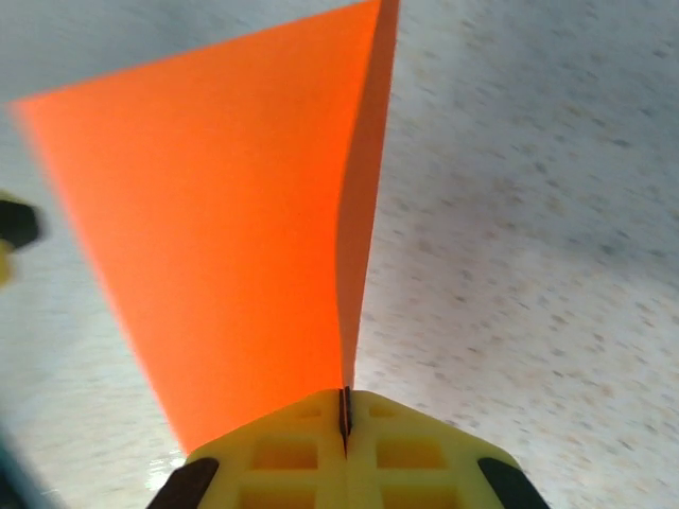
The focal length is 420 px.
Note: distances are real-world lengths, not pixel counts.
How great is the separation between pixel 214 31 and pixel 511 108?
0.602 ft

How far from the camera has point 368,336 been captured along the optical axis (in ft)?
0.652

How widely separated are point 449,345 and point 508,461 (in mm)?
121

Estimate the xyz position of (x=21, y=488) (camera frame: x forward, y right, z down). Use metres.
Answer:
(0.358, -0.277, 0.200)

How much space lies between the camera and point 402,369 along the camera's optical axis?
0.191 meters

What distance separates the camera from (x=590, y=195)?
15.5 centimetres

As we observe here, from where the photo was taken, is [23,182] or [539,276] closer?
[539,276]

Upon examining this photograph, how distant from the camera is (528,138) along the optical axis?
165 millimetres

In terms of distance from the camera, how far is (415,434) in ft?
0.228

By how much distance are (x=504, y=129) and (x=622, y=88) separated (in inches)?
1.64

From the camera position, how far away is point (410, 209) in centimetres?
18.9

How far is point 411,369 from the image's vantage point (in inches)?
7.44

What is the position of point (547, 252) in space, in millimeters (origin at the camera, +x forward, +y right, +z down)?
(162, 81, -2)

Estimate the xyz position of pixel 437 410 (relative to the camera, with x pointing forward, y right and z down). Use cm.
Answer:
(18.3, 4.3, 6.7)

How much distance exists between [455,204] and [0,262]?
0.174 m

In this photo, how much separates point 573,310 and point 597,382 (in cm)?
2.8

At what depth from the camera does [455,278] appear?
7.05 inches

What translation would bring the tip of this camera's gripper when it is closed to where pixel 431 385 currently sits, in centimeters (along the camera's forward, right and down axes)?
(9.1, 3.9, 2.2)

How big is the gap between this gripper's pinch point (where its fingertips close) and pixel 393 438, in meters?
0.025

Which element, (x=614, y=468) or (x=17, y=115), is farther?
(x=17, y=115)

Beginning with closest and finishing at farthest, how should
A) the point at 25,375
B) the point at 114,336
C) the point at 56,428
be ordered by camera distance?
the point at 114,336, the point at 56,428, the point at 25,375

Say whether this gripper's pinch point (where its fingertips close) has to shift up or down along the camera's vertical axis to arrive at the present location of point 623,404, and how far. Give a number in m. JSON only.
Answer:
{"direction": "down", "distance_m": 0.019}

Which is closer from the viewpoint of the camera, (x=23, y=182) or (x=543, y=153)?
(x=543, y=153)

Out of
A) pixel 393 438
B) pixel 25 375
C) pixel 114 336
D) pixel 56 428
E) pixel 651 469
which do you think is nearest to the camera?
pixel 393 438

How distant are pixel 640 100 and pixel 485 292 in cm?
8.9

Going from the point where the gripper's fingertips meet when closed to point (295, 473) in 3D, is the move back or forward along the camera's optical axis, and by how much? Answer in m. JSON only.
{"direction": "back", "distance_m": 0.035}

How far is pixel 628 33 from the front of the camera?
0.149 m
